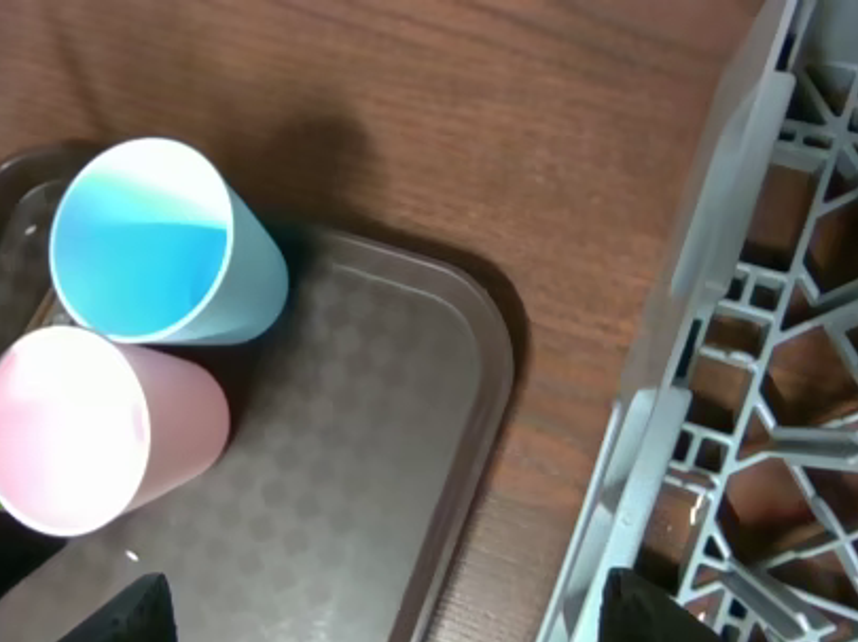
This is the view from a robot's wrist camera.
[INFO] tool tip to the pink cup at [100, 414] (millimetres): 205
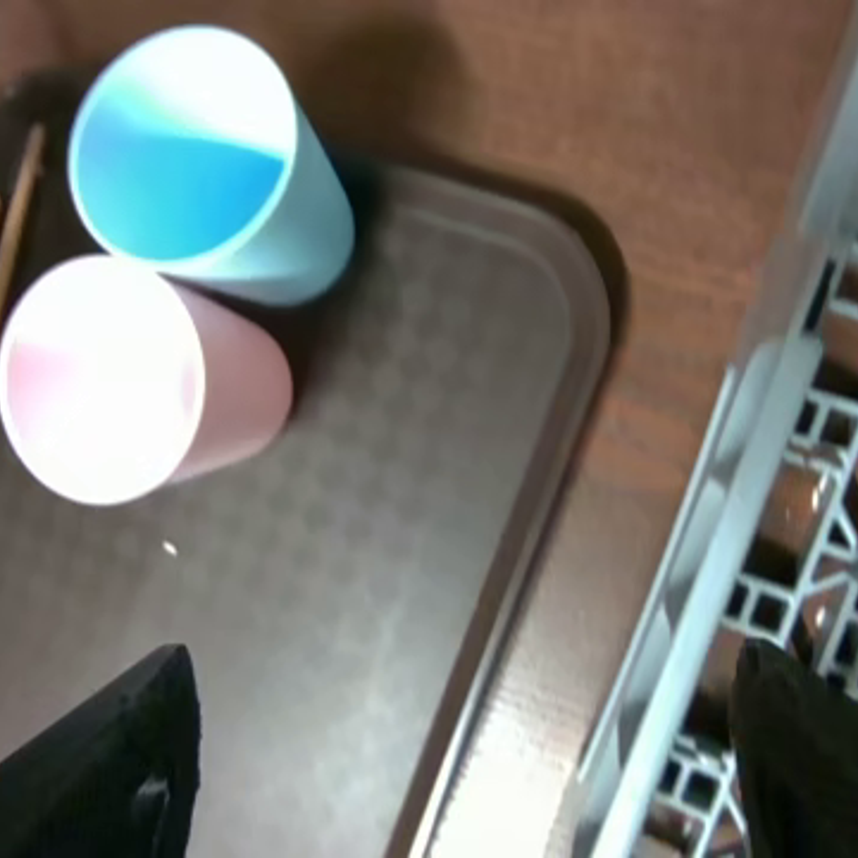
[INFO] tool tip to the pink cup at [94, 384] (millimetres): 208
